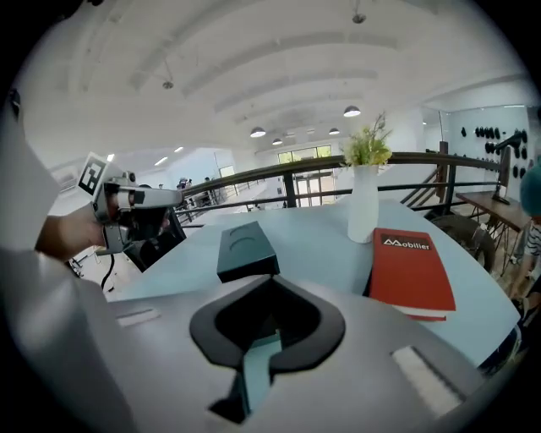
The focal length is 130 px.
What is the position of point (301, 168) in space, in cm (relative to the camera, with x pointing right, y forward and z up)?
(18.2, 78.1, 28.8)

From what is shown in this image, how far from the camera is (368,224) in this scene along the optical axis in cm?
33.0

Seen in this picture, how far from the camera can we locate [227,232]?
0.462 metres

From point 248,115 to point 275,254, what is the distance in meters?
5.924

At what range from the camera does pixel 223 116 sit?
4101 mm

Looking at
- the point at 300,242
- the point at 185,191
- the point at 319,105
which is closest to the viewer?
the point at 300,242

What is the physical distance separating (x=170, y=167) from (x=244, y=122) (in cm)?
536.5

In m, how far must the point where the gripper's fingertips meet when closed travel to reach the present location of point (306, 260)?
0.286

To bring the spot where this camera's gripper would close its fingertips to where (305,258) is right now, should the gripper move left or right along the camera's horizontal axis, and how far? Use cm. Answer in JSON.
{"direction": "right", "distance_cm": 10.5}

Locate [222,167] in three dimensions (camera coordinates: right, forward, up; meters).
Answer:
(-2.536, 5.999, 2.314)

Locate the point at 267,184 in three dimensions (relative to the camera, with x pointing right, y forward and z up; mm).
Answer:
(-324, 7513, 1730)

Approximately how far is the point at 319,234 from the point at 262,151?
24.930 feet

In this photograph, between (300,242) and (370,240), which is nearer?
(370,240)

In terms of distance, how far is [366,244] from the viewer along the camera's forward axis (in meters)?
0.343

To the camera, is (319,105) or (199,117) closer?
(199,117)

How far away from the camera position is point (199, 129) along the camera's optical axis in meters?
3.665

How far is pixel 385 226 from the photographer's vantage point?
1.328ft

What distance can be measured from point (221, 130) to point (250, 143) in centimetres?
226.9

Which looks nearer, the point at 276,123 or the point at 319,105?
the point at 319,105

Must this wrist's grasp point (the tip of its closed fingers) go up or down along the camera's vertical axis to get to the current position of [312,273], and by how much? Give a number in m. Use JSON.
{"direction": "down", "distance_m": 0.103}

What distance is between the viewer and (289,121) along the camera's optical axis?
5375mm

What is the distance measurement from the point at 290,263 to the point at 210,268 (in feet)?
0.919

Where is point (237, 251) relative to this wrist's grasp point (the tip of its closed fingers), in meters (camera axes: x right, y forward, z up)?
(-0.094, 0.238, -0.054)

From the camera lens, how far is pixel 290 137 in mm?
6264

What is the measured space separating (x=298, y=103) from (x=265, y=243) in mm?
5905

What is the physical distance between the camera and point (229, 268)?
0.281 m

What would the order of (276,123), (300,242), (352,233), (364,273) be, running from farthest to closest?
1. (276,123)
2. (300,242)
3. (352,233)
4. (364,273)
